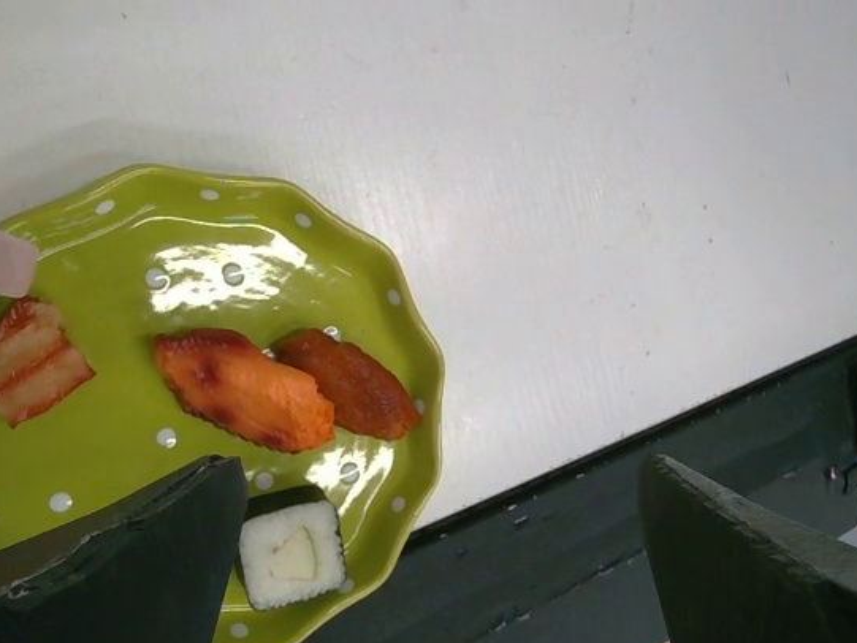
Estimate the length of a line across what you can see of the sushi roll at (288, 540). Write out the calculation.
Real size ≈ 4.5 cm
Edges: (279, 492), (301, 601)
Size in the image = √((301 - 279)² + (601 - 492)²) = 111 px
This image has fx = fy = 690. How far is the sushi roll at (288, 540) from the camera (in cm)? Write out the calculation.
Distance from the camera = focal length × real size / size in the image = 690 × 4.5 / 111 = 28.0 cm
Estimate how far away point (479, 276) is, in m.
0.33
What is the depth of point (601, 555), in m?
0.39
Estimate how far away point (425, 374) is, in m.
0.30
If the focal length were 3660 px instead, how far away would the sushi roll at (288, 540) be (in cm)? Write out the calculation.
Distance from the camera = focal length × real size / size in the image = 3660 × 4.5 / 111 = 148.4 cm
